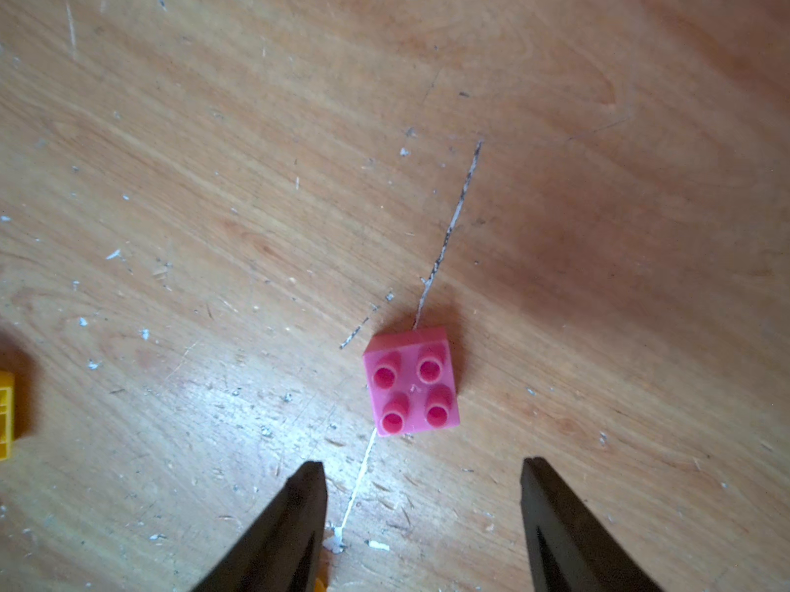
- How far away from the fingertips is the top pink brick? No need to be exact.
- approx. 37 millimetres
